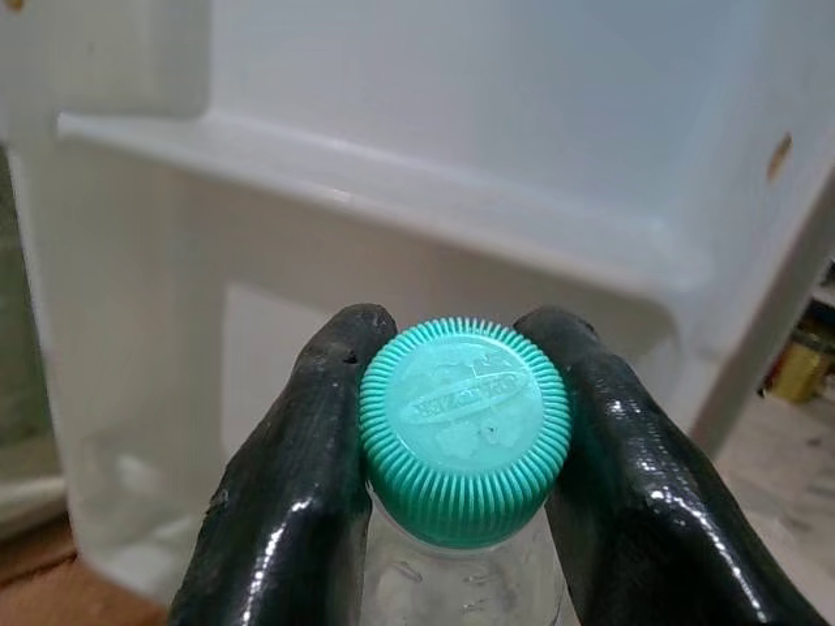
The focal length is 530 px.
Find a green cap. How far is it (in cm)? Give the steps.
Position in the image: (465, 423)
Opposite edges: (465, 318), (465, 547)
Span in the image = 547 - 318 = 229 px
Physical span ~ 3.3 cm
Depth = focal length * physical span / span in the image = 530 * 3.3 / 229 = 7.6 cm
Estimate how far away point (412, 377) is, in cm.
7.6
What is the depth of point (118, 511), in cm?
37.9
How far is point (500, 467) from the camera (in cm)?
6.9
